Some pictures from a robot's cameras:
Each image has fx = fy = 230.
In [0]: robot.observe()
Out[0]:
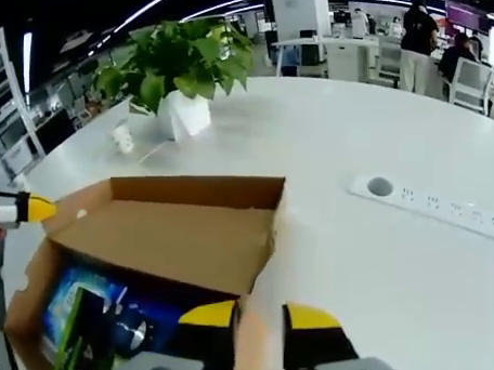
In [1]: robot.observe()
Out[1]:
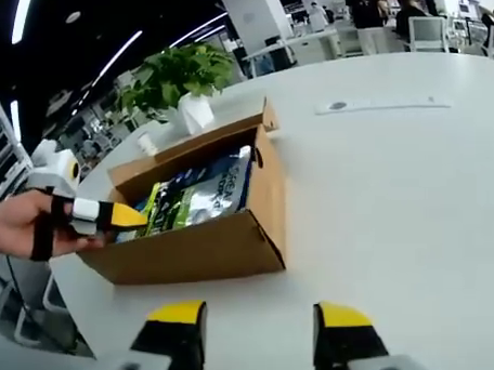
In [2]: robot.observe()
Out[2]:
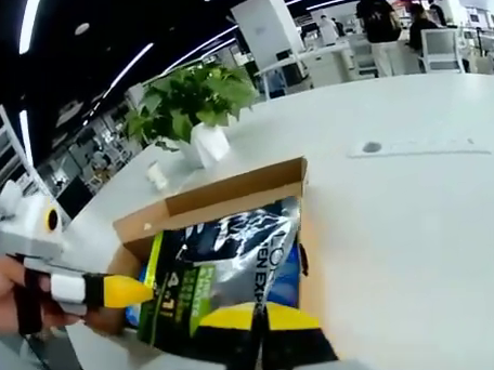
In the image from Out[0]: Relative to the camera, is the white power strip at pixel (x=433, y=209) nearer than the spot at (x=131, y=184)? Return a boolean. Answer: True
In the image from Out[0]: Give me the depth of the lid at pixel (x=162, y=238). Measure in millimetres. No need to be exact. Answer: 223 millimetres
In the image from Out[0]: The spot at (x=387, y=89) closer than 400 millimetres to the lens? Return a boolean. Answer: False
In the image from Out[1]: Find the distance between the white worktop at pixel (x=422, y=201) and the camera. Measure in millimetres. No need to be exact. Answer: 191 millimetres
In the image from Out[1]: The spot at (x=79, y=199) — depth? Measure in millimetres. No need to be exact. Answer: 214 millimetres
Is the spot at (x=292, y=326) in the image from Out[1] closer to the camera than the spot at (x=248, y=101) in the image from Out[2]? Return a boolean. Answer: True
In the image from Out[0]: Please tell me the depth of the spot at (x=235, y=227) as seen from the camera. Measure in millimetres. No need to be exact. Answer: 234 millimetres
